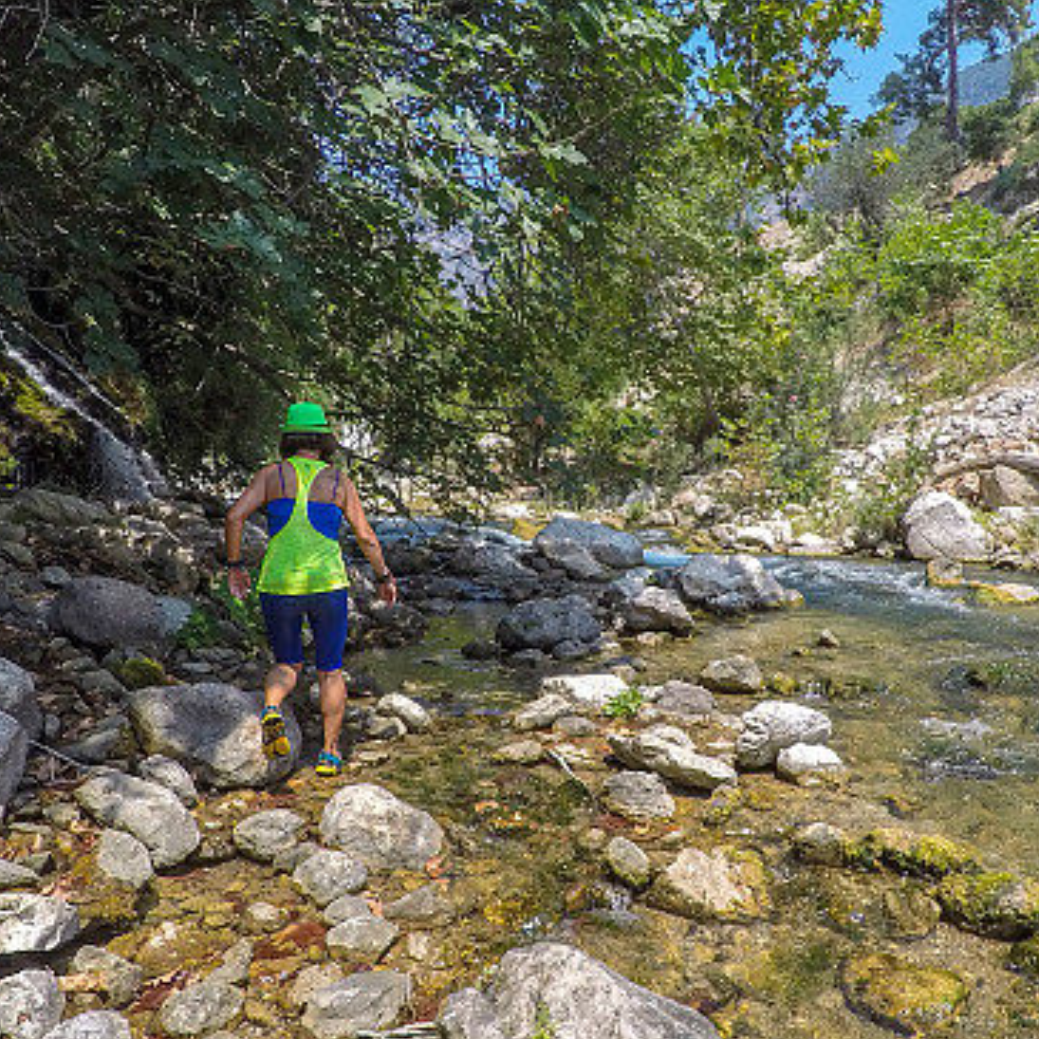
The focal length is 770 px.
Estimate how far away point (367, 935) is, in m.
2.859
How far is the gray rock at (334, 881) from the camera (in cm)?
314.3
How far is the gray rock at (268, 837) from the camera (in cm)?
332.1
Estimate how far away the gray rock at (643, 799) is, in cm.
409.2
